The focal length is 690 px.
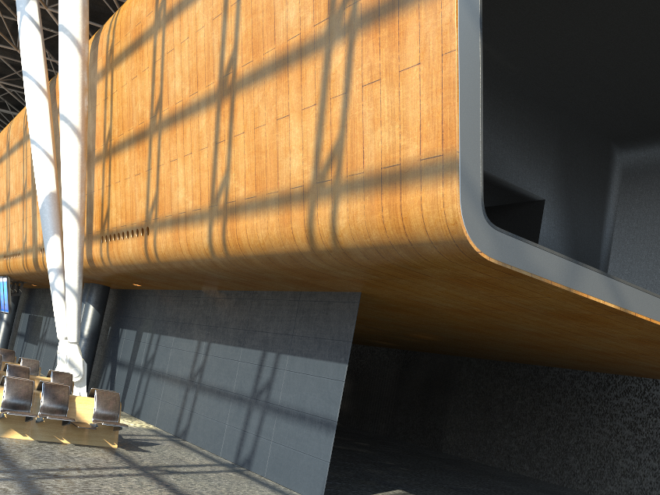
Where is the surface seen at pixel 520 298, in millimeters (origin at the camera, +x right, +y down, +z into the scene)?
(2168, 587, 7776)

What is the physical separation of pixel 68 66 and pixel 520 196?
32.7ft

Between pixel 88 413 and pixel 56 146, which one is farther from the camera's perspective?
pixel 56 146

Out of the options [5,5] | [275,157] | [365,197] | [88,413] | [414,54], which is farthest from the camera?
[5,5]

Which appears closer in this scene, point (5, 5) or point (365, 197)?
point (365, 197)

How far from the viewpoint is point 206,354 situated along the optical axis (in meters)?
13.5

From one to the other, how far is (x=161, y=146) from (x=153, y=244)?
1.68 metres

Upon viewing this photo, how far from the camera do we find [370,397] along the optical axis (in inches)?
1005

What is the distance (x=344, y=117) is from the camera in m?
7.32

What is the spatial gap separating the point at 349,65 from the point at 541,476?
1514cm

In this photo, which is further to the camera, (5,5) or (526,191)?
(5,5)

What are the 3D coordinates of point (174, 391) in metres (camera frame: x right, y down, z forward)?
(-3.28, 3.03, 14.28)

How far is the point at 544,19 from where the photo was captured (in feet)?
39.8

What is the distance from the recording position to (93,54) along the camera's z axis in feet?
48.4

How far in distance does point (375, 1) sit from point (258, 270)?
4.19m

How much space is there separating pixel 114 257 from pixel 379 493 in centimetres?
698

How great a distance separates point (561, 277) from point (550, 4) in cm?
670

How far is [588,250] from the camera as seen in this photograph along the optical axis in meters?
16.6

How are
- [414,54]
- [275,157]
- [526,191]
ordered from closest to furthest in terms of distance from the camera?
1. [414,54]
2. [275,157]
3. [526,191]

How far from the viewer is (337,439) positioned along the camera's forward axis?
64.3ft

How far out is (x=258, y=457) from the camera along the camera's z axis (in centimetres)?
1095

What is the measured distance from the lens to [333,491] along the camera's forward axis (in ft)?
34.6

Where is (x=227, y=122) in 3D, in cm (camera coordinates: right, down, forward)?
(-139, -168, 958)
